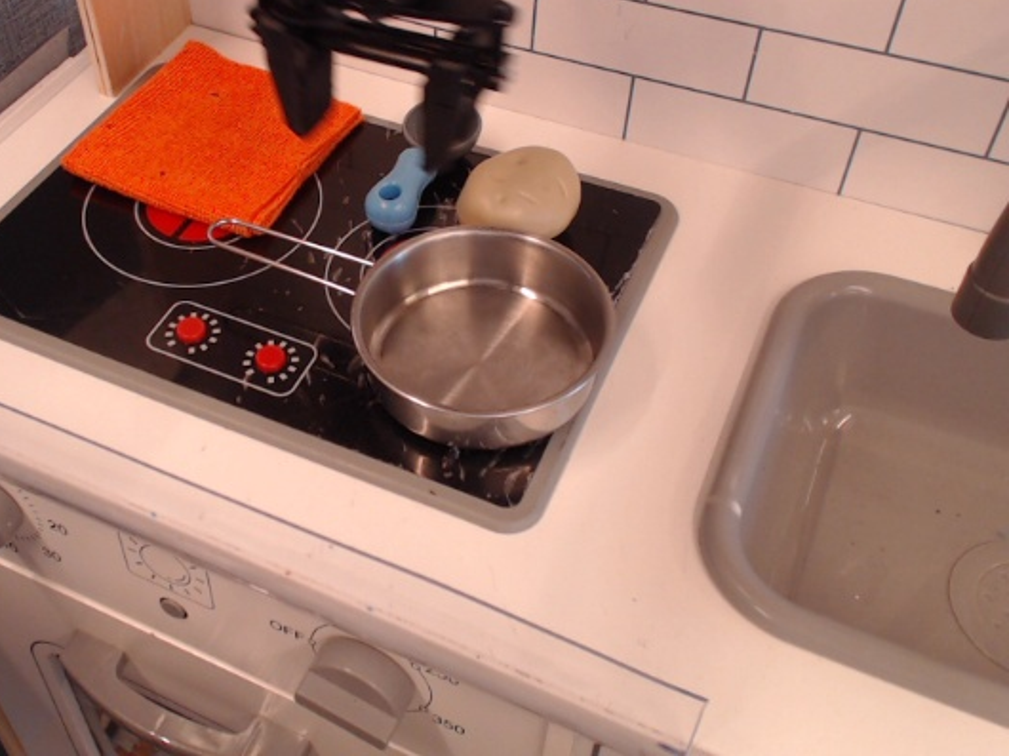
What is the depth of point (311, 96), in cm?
44.1
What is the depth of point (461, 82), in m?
0.397
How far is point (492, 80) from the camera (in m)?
0.402
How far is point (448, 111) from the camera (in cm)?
40.6
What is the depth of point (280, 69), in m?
0.426
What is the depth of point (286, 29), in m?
0.415
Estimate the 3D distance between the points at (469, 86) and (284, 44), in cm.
7.0
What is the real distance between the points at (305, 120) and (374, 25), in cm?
4.8
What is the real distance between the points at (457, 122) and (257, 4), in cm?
8.8
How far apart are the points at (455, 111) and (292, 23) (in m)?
0.069
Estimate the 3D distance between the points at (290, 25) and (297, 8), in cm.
0.7
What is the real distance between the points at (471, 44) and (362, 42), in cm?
4.3
